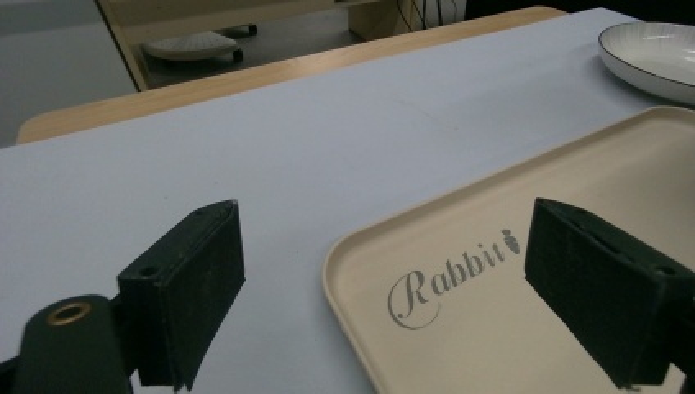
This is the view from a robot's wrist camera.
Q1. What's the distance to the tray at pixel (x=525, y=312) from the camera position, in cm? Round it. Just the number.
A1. 20

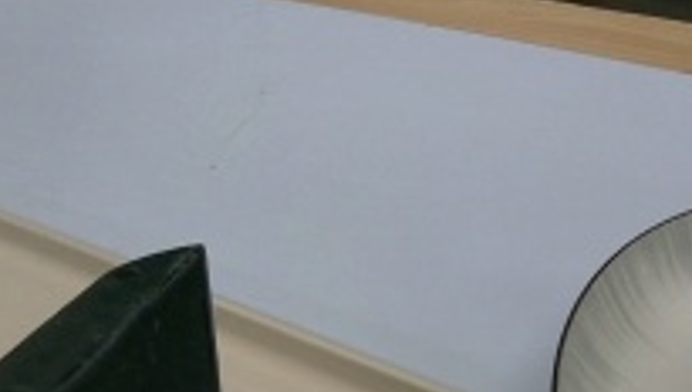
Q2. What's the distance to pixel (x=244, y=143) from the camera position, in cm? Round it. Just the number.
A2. 36

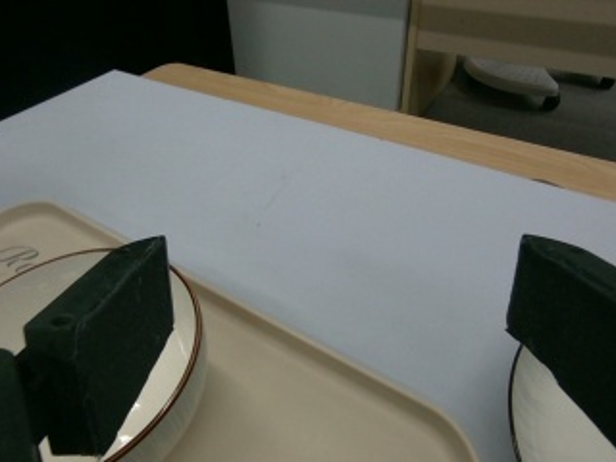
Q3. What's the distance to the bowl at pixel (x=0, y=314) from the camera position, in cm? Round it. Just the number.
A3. 19

